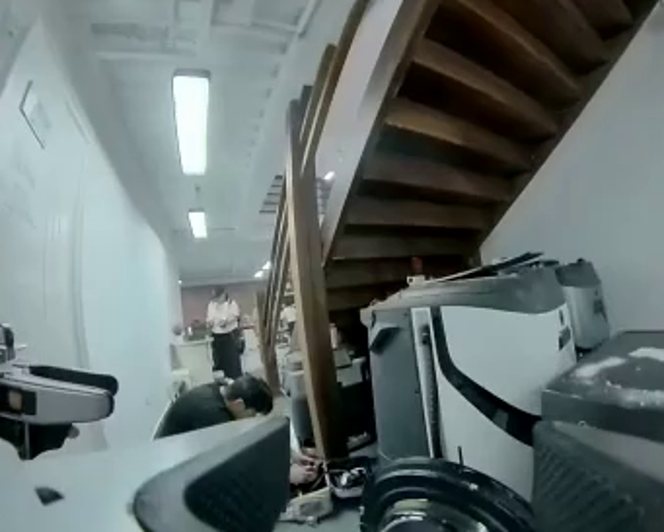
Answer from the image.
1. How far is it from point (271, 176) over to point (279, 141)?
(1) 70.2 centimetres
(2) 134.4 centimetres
1
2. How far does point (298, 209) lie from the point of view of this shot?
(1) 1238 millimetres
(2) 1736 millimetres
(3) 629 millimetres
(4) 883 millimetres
2
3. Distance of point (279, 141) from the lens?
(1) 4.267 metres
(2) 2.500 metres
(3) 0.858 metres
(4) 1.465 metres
2
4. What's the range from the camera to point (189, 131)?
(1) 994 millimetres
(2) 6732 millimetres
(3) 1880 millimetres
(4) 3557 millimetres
3
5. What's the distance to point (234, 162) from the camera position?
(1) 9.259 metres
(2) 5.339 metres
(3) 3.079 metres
3
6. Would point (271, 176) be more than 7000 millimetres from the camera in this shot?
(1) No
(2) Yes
1
